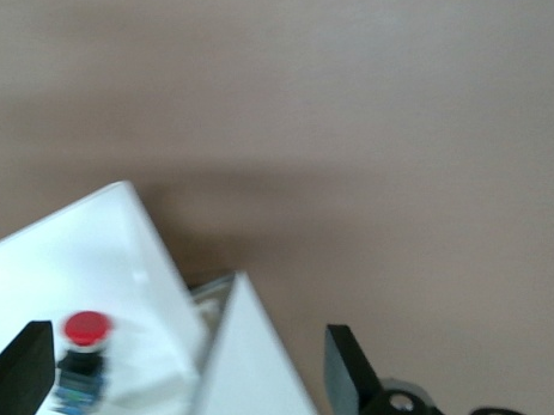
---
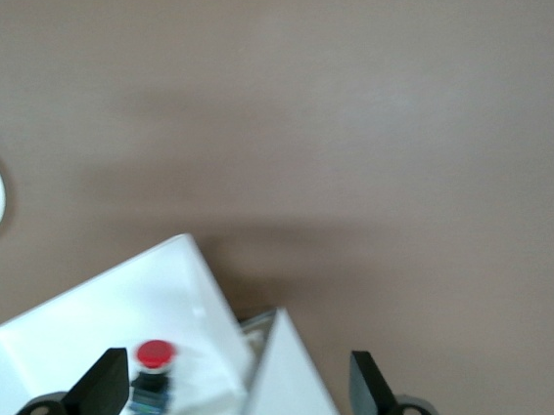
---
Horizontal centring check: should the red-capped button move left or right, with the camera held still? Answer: Right.
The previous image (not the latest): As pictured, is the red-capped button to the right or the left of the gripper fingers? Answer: Left.
